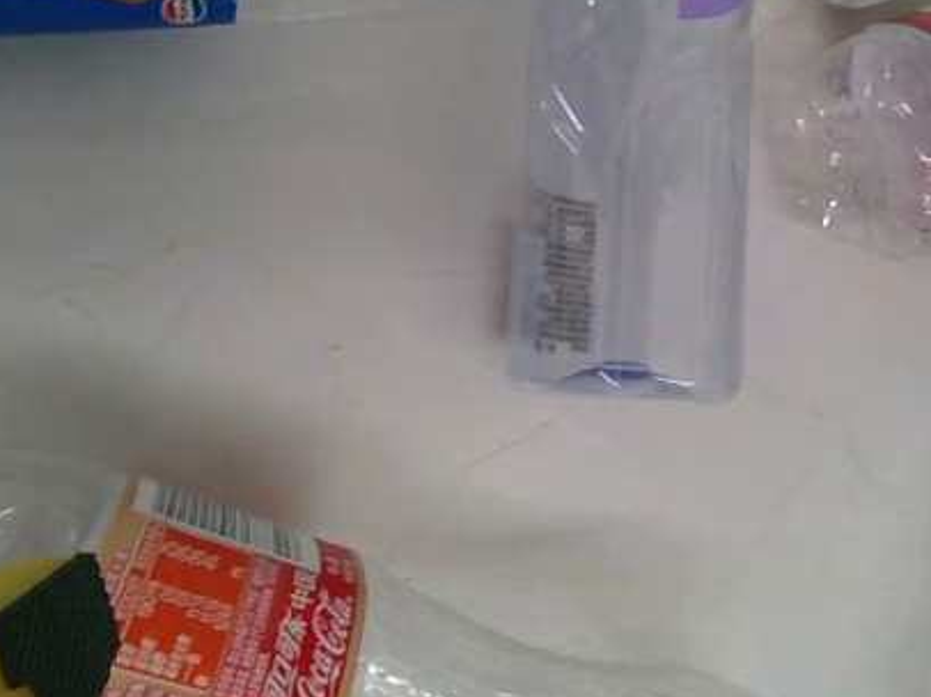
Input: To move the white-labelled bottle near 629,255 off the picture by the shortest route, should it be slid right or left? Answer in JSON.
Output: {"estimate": "right"}
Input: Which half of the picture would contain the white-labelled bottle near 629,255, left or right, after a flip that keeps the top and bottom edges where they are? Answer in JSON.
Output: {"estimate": "left"}
